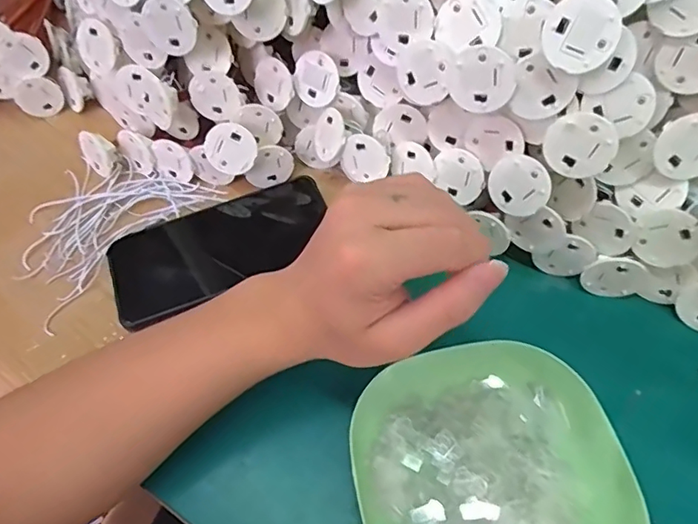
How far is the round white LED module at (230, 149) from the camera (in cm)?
39.6
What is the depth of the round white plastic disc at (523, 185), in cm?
33.8
